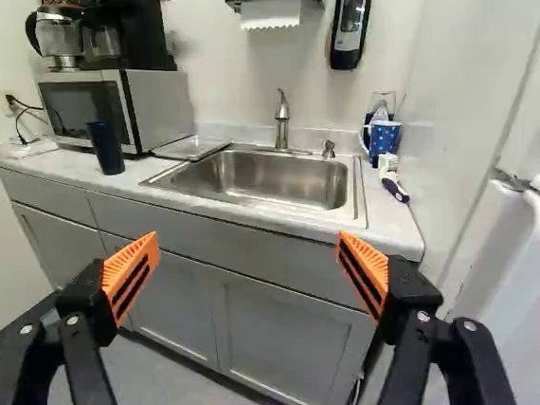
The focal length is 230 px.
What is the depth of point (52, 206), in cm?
82.6
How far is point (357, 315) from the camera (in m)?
0.504
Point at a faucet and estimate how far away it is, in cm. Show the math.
Location: (281, 115)
Edge pixels: (282, 90), (282, 149)
Apparent size = 149 - 90 = 59 px
Physical size ≈ 23.1 cm
Distance from the camera = focal length · physical size / apparent size = 230 · 23.1 / 59 = 90.1 cm
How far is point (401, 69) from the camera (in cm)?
75.7
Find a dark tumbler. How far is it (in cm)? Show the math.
Location: (100, 132)
Edge pixels: (97, 122), (116, 174)
Apparent size = √((116 - 97)² + (174 - 122)²) = 55 px
Physical size ≈ 16.3 cm
Distance from the camera = focal length · physical size / apparent size = 230 · 16.3 / 55 = 68.2 cm
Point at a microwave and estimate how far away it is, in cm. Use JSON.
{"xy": [147, 105], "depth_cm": 85.4}
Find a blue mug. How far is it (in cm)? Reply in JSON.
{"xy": [383, 130], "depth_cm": 72.0}
